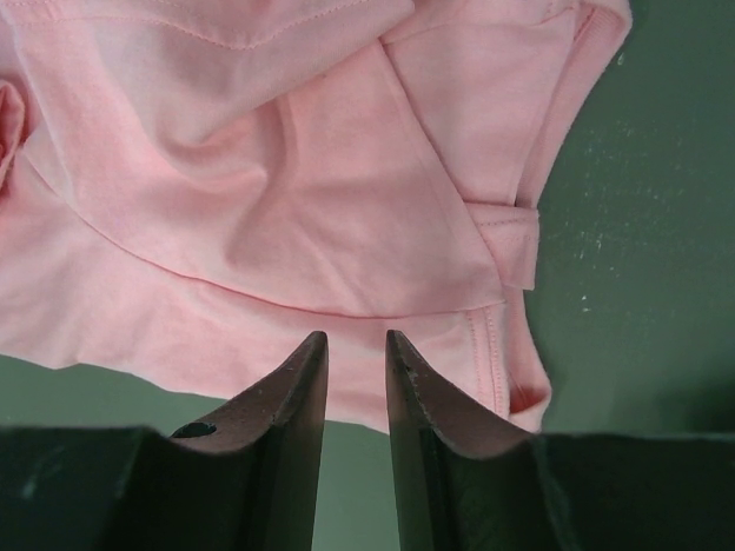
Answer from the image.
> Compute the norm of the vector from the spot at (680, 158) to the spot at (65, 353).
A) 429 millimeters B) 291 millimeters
B)
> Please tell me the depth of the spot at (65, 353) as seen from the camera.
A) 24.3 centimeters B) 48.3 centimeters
A)
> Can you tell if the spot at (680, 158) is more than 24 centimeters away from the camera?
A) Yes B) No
B)
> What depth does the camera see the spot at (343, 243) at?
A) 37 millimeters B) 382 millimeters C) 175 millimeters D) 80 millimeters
C)
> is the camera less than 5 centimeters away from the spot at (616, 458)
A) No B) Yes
B)
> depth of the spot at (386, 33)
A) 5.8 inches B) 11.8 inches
A)
